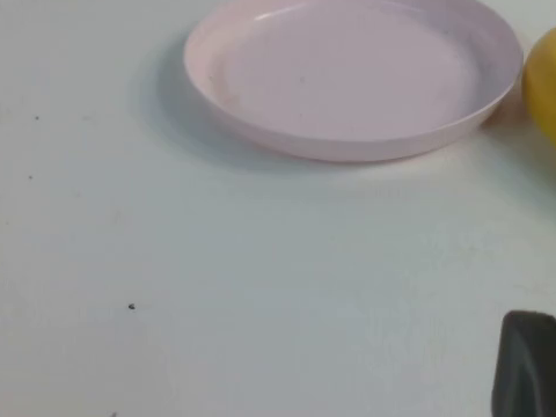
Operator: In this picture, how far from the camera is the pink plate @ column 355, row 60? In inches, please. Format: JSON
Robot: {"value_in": 16.1}
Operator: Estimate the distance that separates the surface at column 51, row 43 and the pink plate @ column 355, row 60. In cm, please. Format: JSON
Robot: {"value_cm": 19.9}
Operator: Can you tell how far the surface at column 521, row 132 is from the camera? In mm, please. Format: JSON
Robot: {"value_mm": 351}
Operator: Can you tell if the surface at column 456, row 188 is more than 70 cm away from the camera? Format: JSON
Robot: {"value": false}
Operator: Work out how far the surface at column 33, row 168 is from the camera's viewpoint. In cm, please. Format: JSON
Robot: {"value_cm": 36.0}
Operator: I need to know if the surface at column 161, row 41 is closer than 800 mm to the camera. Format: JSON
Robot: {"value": true}
